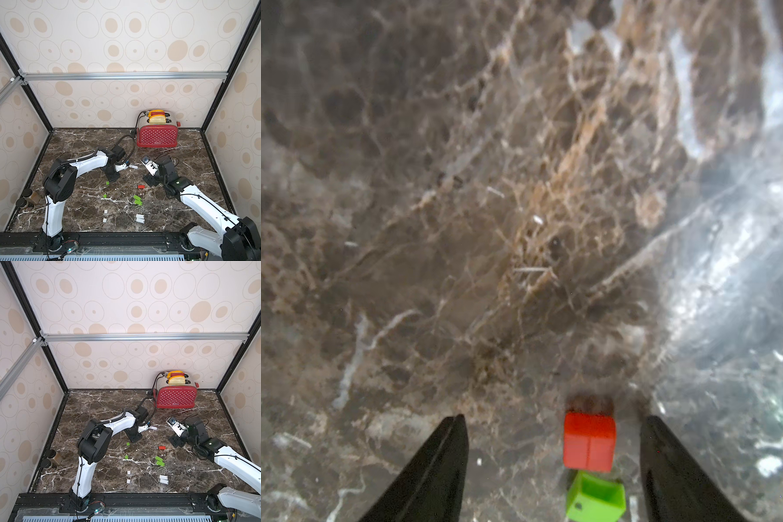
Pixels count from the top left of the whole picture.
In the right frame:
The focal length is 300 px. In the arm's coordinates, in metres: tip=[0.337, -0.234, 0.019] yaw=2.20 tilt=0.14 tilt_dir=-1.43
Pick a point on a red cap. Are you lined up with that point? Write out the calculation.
Red cap: pixel (589, 441)
Spot straight below the gripper: (553, 411)
Offset right in the image: about 0.012 m
Offset up in the image: about -0.002 m
Image right, in the arm's axes = (cos(yaw), sin(yaw)) = (cos(2.20), sin(2.20)) = (-0.589, 0.808)
Image up, in the arm's axes = (-sin(yaw), cos(yaw)) = (-0.808, -0.589)
Move = offset right * image right + offset up * image up = 0.012 * (-0.589, 0.808) + (-0.002) * (-0.808, -0.589) = (-0.005, 0.011) m
Goal = tip + move = (0.337, -0.234) + (-0.005, 0.011) = (0.332, -0.223) m
Distance to move = sqrt((-0.005)^2 + 0.011^2) = 0.012 m
Lined up (within 0.02 m)? 0.012 < 0.02, so yes
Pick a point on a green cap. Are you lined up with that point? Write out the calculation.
Green cap: pixel (595, 500)
Spot straight below the gripper: (553, 411)
Offset right in the image: about 0.016 m
Offset up in the image: about -0.030 m
Image right, in the arm's axes = (cos(yaw), sin(yaw)) = (cos(2.20), sin(2.20)) = (-0.589, 0.808)
Image up, in the arm's axes = (-sin(yaw), cos(yaw)) = (-0.808, -0.589)
Move = offset right * image right + offset up * image up = 0.016 * (-0.589, 0.808) + (-0.030) * (-0.808, -0.589) = (0.015, 0.031) m
Goal = tip + move = (0.337, -0.234) + (0.015, 0.031) = (0.352, -0.203) m
Distance to move = sqrt(0.015^2 + 0.031^2) = 0.034 m
Lined up (within 0.02 m)? 0.034 >= 0.02, so no
